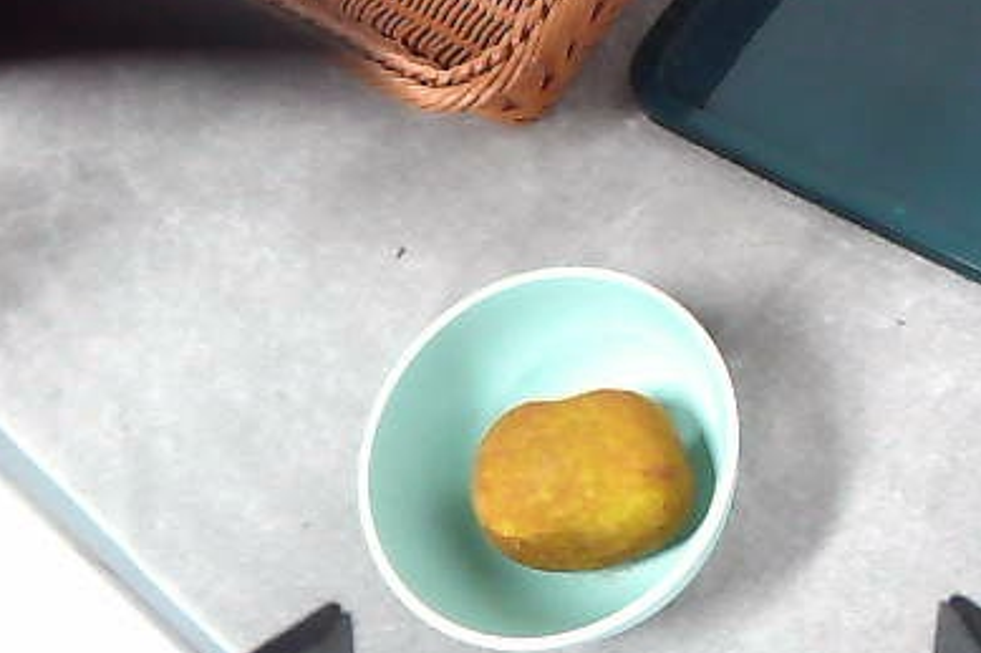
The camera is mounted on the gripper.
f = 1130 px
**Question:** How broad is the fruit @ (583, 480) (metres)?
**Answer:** Around 0.070 m.

